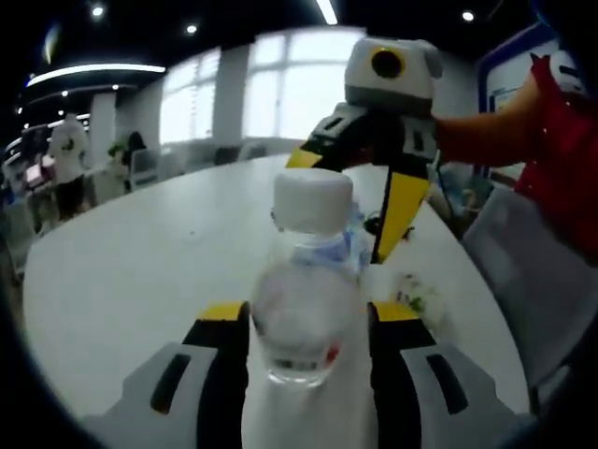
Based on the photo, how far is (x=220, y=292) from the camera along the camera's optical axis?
9.16 inches

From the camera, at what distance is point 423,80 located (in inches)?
3.94

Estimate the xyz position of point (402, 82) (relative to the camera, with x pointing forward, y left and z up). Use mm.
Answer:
(108, -70, 102)

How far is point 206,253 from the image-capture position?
30.8cm

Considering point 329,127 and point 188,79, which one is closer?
point 329,127

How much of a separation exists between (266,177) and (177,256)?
2.218 feet

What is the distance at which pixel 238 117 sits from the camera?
2672 mm

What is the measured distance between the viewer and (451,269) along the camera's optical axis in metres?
0.304

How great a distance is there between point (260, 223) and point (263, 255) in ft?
0.435

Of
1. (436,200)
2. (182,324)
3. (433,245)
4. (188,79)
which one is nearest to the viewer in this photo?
(182,324)

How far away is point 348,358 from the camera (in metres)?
0.161

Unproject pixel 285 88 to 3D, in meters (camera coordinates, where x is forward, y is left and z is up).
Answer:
(2.356, 0.307, 1.862)

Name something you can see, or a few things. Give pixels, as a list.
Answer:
- white table (139, 271)
- bright window wall (280, 89)
- white desk (121, 281)

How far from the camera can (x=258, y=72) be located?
7.656 feet

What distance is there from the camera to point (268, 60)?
222.9 cm

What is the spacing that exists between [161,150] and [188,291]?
276.0 centimetres

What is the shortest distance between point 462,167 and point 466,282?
2.285 meters

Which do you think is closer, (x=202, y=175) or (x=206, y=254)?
(x=206, y=254)
